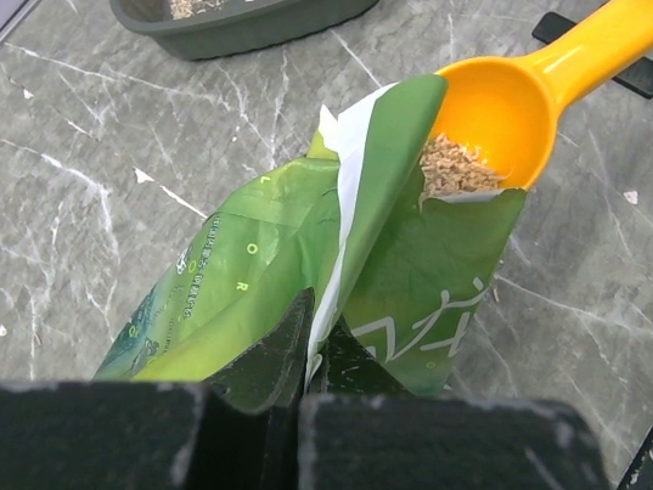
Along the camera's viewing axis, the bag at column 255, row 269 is 7 inches out.
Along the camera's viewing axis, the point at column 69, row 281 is 16 inches out.
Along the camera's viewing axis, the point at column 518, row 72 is 7 inches out.
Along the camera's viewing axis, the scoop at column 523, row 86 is 7 inches out.
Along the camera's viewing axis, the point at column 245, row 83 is 17 inches out.
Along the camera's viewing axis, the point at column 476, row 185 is 8 inches out.
